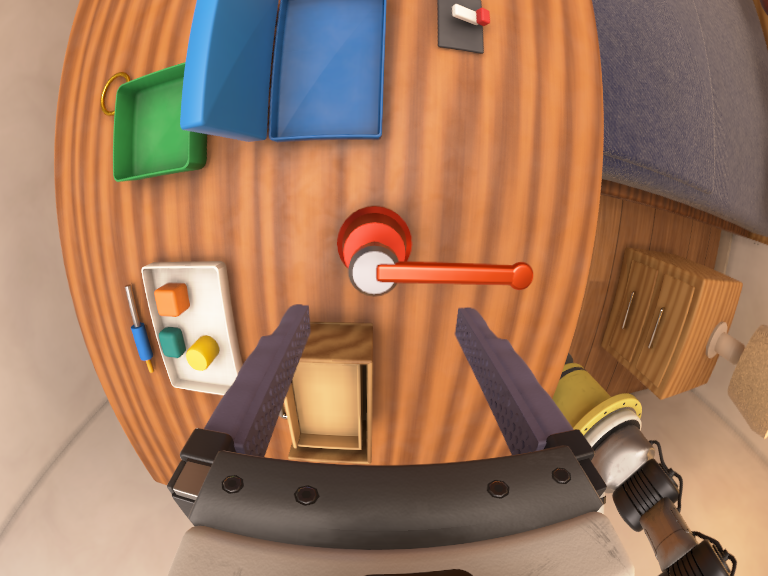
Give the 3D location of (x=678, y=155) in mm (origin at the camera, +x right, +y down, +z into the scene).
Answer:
(940, -423, 599)

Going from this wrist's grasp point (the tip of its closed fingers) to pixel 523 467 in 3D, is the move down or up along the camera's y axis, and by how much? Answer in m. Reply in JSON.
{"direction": "down", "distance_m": 0.020}

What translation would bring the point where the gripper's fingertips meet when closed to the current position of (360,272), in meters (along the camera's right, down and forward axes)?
(-0.019, -0.030, 0.084)

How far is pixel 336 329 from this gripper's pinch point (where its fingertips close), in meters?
0.236

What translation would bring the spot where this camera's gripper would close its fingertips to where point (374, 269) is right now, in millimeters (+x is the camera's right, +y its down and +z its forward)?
(-8, -33, 83)

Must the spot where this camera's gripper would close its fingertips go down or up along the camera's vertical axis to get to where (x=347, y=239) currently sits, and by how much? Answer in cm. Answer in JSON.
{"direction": "up", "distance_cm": 6.7}

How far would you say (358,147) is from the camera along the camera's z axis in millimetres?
341

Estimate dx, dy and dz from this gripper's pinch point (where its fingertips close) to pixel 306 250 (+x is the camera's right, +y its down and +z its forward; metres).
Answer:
(-0.098, -0.065, 0.213)

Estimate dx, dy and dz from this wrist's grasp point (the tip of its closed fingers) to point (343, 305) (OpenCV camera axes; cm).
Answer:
(-5.3, 0.5, 24.0)

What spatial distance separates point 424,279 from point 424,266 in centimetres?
1.1

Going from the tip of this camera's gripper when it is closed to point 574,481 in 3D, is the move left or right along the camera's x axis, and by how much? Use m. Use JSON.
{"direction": "right", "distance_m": 0.040}

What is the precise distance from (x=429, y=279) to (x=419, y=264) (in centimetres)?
1.5

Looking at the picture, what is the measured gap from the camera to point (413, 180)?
0.356m

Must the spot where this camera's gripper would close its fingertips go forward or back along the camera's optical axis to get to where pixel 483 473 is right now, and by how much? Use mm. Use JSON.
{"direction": "back", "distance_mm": 114}

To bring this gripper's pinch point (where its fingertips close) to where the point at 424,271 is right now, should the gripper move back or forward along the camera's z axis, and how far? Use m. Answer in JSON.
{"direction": "forward", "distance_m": 0.083}

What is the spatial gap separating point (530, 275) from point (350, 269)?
0.518 feet

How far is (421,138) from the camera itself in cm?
33.9

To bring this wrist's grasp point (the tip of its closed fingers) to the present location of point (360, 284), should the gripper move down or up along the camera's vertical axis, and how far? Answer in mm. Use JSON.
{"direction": "up", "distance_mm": 21}

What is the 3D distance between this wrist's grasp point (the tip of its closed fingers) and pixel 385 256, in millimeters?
91

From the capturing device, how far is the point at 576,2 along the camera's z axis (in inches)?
10.12
